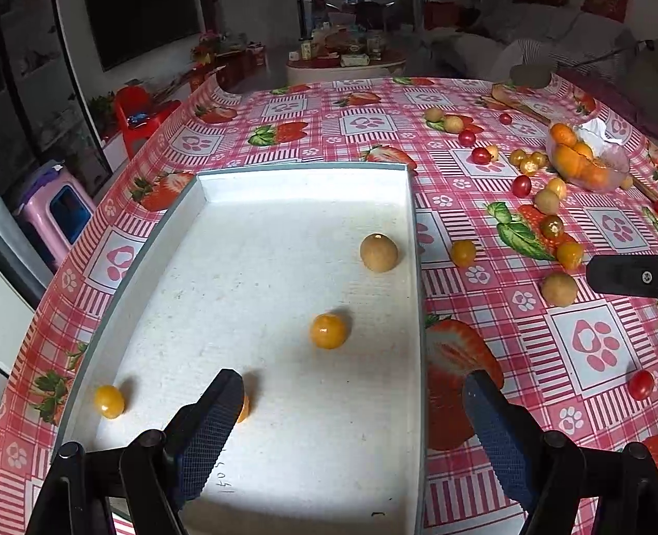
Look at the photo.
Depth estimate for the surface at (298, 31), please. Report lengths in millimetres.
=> 3721
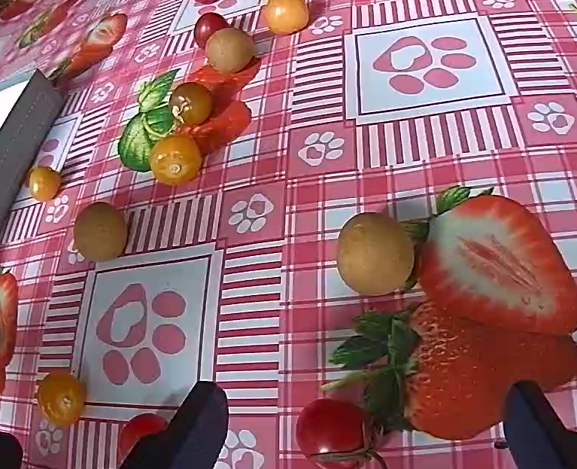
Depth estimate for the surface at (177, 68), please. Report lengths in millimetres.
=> 271
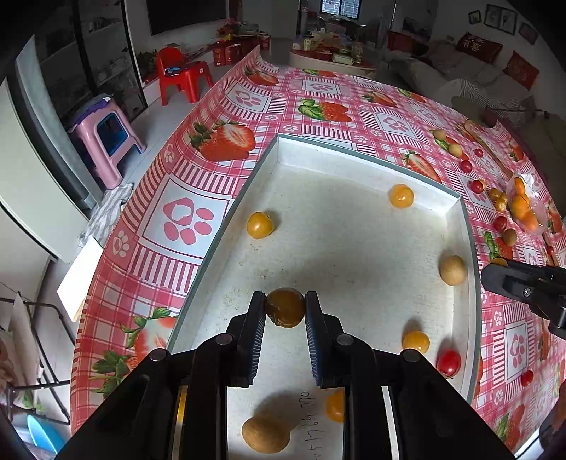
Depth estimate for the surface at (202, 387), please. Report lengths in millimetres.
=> 54
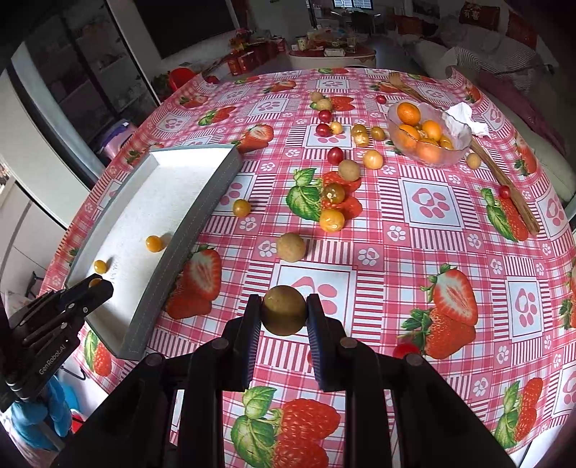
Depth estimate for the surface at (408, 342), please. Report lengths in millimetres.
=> 149
